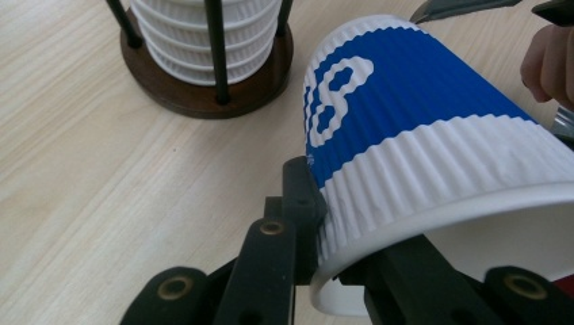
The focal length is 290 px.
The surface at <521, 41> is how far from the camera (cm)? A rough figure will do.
Around 26 centimetres.
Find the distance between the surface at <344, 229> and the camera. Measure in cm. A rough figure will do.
Approximately 7 centimetres.
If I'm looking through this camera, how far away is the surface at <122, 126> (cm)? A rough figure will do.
About 17 centimetres from the camera.
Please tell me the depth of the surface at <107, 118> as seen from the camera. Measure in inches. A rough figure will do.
Depth: 7 inches.
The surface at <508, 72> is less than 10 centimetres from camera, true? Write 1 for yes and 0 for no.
0
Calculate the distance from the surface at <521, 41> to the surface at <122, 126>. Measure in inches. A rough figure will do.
Just about 13 inches.
